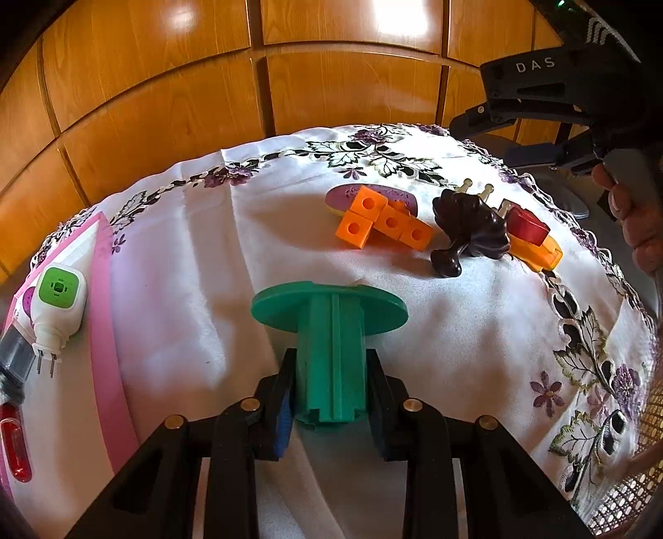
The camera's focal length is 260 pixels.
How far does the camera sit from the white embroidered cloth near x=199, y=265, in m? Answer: 0.170 meters
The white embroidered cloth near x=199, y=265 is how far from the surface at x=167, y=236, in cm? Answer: 6.5 centimeters
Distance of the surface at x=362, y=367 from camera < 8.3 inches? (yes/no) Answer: yes
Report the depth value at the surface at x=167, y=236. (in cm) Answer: 19.4 centimeters
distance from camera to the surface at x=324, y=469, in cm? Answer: 9.2 centimeters
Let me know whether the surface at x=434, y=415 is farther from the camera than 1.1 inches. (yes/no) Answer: yes
